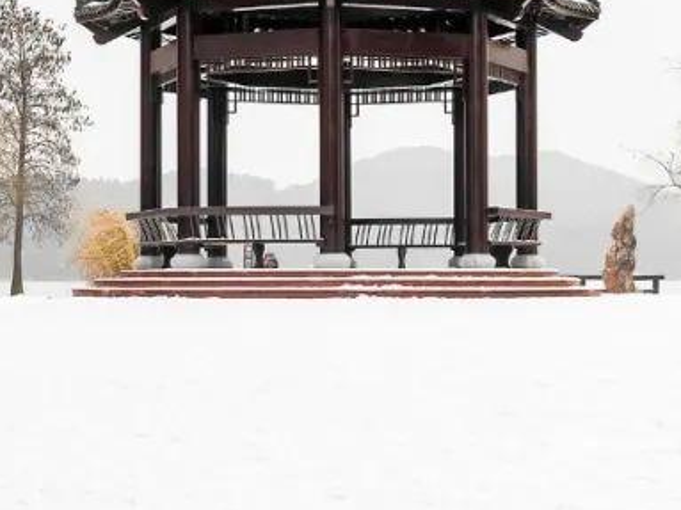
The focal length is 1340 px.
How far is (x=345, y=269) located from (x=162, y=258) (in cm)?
353

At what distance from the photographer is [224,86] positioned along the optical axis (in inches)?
1032

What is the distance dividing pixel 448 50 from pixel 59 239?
87.6 ft

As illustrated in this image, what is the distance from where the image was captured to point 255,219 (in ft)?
76.1

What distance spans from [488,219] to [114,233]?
21073 millimetres

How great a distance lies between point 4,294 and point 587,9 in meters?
24.6

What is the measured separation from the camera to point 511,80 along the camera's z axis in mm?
24312

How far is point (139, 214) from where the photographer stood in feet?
76.8

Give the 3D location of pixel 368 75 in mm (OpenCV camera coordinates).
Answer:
(555, -3486, 25957)

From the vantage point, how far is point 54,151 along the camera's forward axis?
44333 mm

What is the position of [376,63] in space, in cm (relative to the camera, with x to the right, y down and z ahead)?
(61, -326, 2268)

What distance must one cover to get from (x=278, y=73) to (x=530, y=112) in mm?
4962

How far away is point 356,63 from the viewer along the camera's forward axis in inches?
900

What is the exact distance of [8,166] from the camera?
141 feet

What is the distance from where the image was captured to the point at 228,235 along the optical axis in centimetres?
2297

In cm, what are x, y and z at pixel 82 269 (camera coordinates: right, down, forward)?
(-826, 45, 4317)

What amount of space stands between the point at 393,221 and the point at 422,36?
3.91 metres

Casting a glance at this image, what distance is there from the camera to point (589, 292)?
25.8 m
